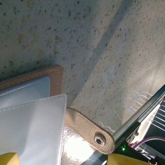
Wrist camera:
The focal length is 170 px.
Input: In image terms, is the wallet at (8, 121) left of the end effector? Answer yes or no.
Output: yes
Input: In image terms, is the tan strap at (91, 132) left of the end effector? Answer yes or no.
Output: no
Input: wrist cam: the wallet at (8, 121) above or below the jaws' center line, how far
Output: up by 22 mm
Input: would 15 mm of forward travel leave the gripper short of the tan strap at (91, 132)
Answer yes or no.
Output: yes
